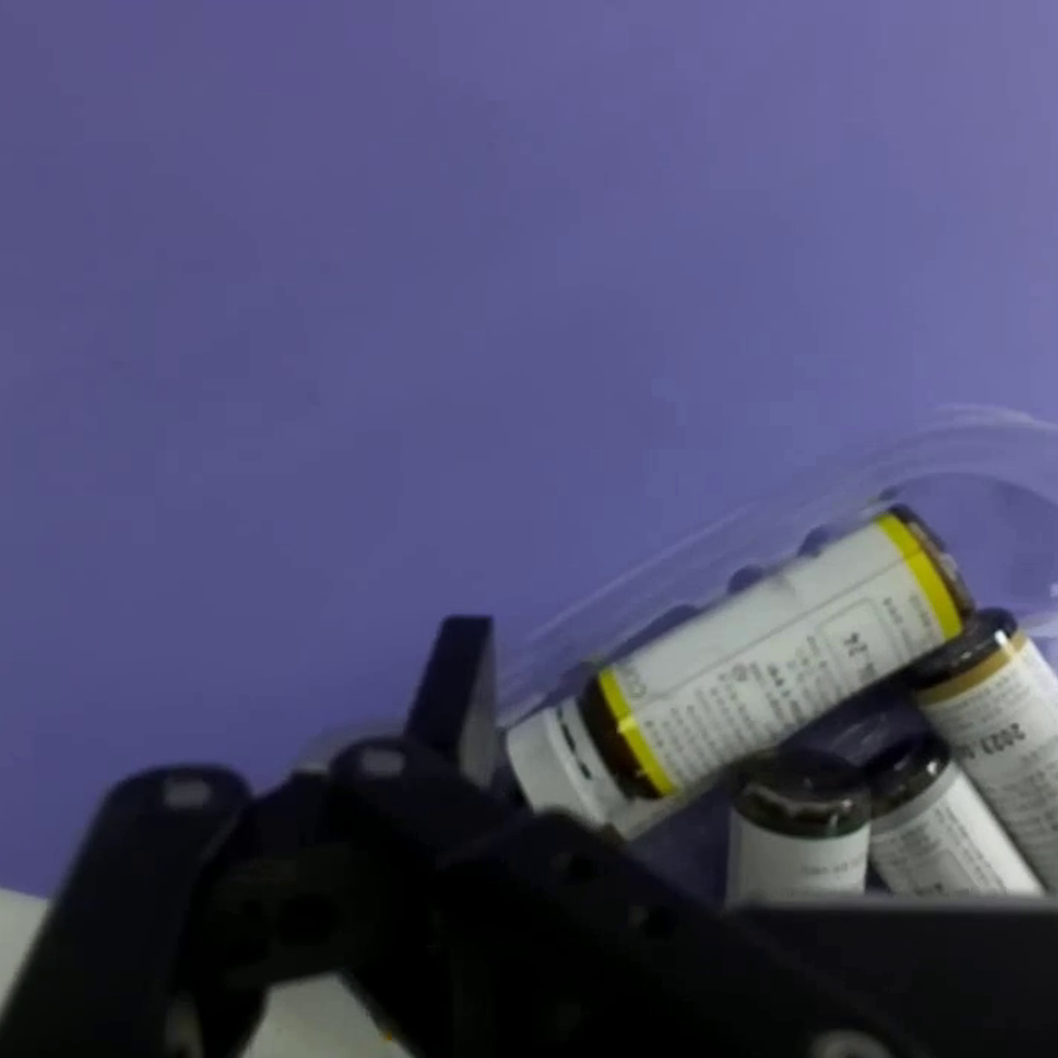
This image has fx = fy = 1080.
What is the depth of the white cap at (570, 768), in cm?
18.8
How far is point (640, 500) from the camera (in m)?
0.224
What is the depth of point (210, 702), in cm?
22.8
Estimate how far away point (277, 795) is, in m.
0.117
